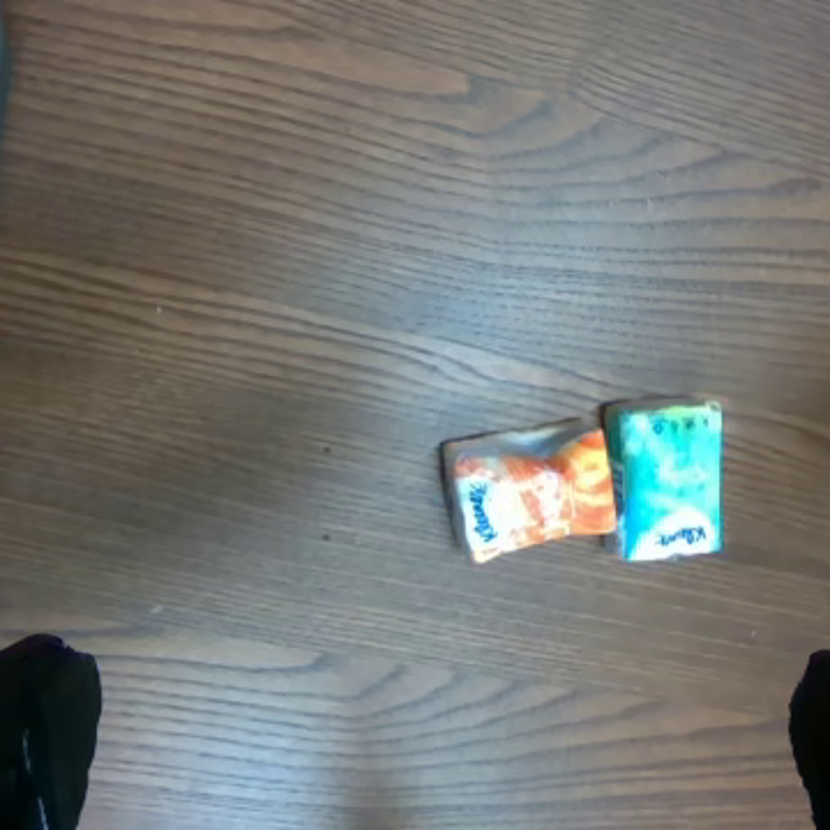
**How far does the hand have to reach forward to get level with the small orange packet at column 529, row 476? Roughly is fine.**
The small orange packet at column 529, row 476: 22 cm.

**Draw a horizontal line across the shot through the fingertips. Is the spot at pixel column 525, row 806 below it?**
Yes.

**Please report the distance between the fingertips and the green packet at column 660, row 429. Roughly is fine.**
I'd put it at 28 cm.

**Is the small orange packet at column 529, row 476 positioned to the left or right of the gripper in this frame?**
I'd say right.

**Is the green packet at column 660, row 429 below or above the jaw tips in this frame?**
The green packet at column 660, row 429 appears above the jaw tips in the frame.

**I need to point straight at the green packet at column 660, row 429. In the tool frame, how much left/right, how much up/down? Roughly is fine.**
The sideways and vertical offset from the gripper's axis to the green packet at column 660, row 429 is 10 cm to the right and 9 cm down.

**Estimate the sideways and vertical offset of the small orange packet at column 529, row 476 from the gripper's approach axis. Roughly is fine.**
Move 4 cm to the right and 10 cm down.

